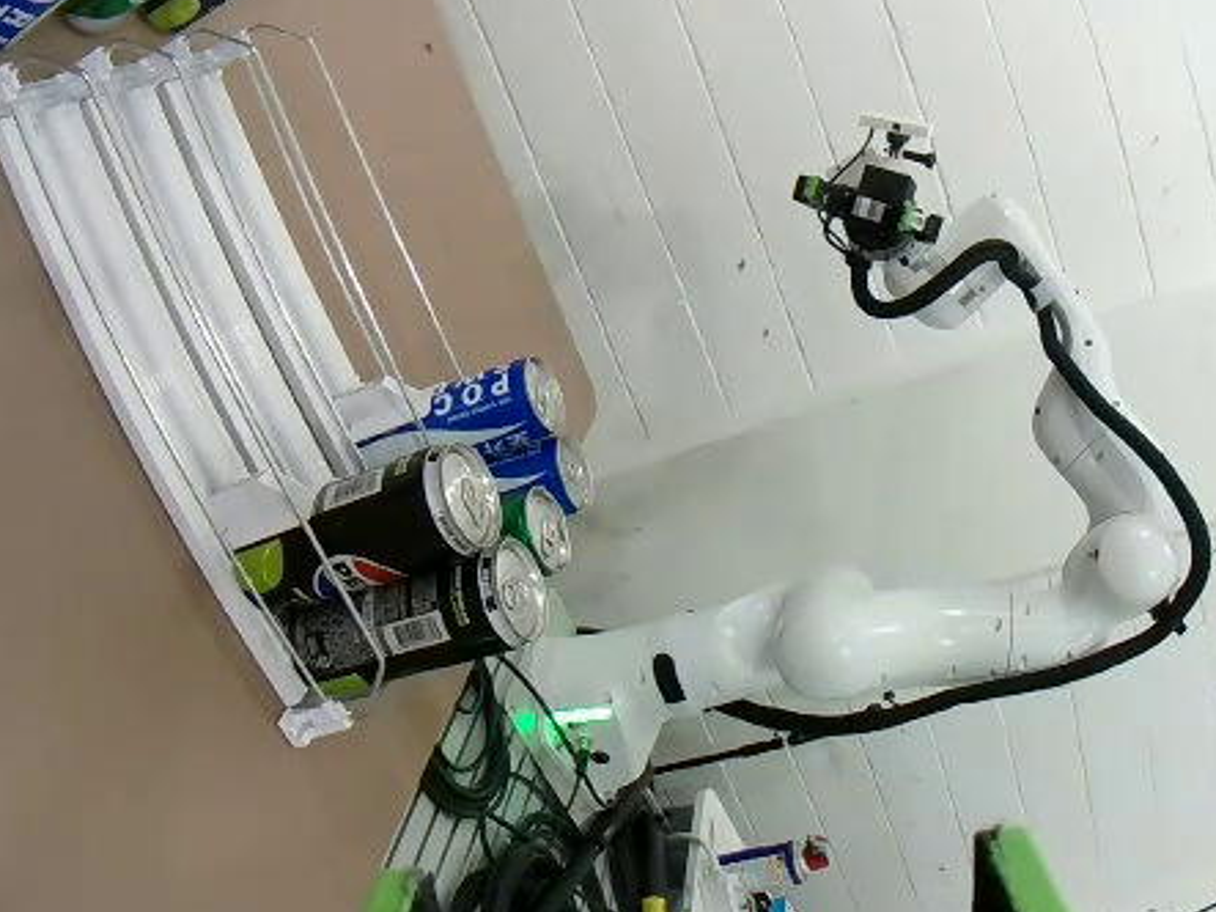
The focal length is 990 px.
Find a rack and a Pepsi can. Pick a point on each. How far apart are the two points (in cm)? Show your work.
Rack: pixel (141, 152), depth ≈ 45.0 cm
Pepsi can: pixel (385, 523), depth ≈ 44.0 cm
Difference across the image ≈ 26.8 cm
Depth difference = 45.0 - 44.0 = 1.0 cm
Distance = √(difference across the image² + depth difference²) = √(26.8² + 1.0²) = 26.8 cm
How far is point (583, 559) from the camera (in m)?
2.252
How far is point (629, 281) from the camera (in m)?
1.979
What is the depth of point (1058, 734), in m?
2.406
